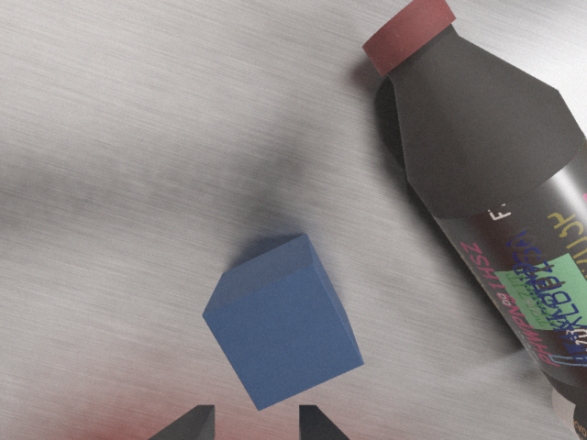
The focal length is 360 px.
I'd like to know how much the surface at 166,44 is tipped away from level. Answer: 0 deg.
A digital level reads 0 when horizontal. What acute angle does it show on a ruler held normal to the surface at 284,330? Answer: 90 deg.
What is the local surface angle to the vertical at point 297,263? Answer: 0 deg.
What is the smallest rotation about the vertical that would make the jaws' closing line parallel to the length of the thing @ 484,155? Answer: 52 deg.
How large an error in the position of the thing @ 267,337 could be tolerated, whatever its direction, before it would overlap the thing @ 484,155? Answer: 2 in.
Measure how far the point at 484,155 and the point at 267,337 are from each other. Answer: 4 in.
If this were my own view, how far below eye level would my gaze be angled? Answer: 78 deg.
